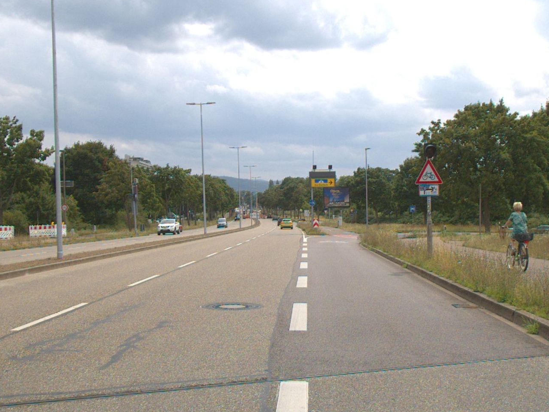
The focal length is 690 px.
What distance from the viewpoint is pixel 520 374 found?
6.77 m

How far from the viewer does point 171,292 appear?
1424 cm

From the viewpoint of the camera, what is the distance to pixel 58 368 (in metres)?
7.05

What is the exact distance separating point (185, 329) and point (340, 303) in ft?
12.9

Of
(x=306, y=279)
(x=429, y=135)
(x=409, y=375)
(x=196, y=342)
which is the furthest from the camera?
(x=429, y=135)

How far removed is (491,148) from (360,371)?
6178 cm

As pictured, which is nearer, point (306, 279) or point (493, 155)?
point (306, 279)

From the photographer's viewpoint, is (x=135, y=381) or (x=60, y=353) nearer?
(x=135, y=381)

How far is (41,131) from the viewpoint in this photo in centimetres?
7046

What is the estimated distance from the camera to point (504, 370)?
6944 mm

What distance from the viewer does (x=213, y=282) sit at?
16.4m

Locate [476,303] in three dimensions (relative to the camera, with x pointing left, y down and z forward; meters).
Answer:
(-3.76, 1.72, 12.79)

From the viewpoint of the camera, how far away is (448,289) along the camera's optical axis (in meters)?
15.1

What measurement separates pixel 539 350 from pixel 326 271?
40.8 feet

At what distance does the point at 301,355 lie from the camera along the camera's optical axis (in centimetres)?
775

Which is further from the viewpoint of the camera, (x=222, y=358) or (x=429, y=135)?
(x=429, y=135)

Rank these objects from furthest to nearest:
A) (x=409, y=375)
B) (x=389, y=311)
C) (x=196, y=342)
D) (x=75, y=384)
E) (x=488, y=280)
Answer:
(x=488, y=280)
(x=389, y=311)
(x=196, y=342)
(x=409, y=375)
(x=75, y=384)

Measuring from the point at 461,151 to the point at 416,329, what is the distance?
60.2 m

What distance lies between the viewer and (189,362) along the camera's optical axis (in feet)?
24.0

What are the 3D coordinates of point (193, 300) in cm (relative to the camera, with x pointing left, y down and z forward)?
(150, 166, 1283)

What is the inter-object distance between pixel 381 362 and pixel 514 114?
62.3 metres

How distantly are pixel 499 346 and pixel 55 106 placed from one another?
18.3 m

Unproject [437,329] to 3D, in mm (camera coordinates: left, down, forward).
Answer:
(-2279, 1647, 9604)
